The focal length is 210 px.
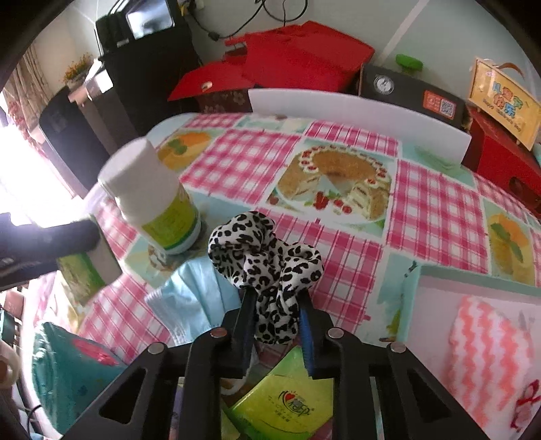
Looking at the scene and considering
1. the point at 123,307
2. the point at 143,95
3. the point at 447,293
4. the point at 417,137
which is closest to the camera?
the point at 447,293

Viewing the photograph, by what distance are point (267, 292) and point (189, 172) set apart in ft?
0.69

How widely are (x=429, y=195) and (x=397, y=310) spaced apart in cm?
13.2

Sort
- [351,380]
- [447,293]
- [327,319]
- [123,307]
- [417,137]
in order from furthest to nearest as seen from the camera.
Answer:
[417,137] → [123,307] → [447,293] → [327,319] → [351,380]

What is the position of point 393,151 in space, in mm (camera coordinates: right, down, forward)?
(147, -108, 210)

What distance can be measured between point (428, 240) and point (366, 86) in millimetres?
243

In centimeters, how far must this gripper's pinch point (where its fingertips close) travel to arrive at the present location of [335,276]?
5.1

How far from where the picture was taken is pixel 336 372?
6.5 cm

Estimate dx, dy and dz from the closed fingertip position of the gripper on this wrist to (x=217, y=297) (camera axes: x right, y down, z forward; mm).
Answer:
(-39, 2, 2)

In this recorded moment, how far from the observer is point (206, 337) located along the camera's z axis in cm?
7.4

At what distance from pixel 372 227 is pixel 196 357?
0.16 metres

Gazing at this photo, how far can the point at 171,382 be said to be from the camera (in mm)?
60

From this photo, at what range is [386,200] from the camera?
17.8cm

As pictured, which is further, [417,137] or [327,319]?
[417,137]

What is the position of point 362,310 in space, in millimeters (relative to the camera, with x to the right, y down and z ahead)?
(63, 51, 133)

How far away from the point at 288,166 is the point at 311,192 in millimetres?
48

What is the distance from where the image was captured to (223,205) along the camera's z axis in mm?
209

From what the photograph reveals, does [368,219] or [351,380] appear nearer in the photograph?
[351,380]

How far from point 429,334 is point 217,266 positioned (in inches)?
6.21

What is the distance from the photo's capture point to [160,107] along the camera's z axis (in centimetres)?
47.6

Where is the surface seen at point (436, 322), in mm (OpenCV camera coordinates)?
(121, 62, 110)

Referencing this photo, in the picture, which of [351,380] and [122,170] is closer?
[351,380]

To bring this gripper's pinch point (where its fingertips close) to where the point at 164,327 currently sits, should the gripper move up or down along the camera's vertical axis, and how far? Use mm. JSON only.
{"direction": "down", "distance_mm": 38}

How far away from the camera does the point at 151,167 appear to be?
0.400 feet

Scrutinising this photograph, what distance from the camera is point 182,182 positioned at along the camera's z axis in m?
0.24

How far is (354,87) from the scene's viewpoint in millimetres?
253

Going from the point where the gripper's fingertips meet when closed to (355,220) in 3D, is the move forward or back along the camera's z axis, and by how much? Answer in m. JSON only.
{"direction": "forward", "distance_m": 0.043}
